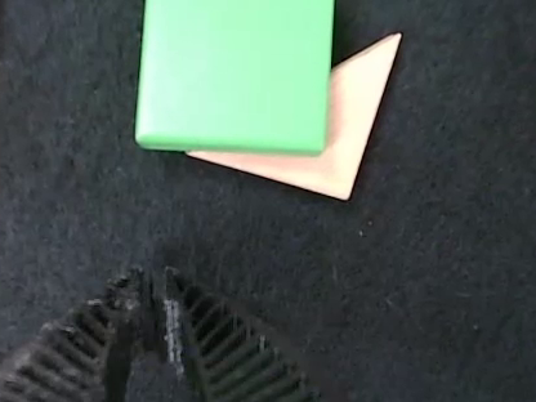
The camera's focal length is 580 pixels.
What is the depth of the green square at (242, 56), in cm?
10.8
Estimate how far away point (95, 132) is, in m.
0.12
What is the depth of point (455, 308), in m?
0.13
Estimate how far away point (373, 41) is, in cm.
12.2
